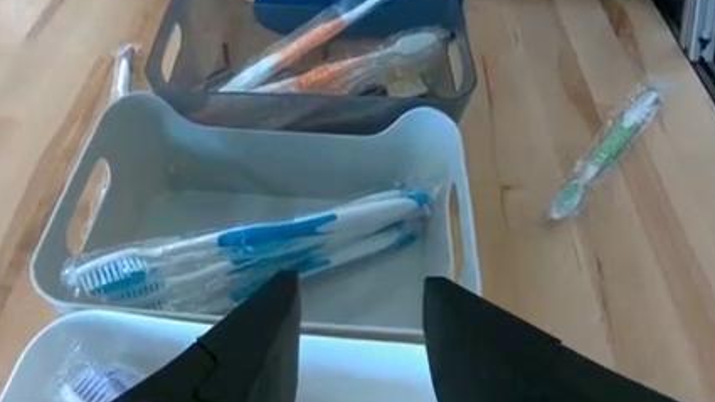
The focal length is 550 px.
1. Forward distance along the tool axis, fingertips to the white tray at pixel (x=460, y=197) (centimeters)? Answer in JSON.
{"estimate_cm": 15.6}
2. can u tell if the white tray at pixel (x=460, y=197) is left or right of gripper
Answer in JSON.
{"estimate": "right"}
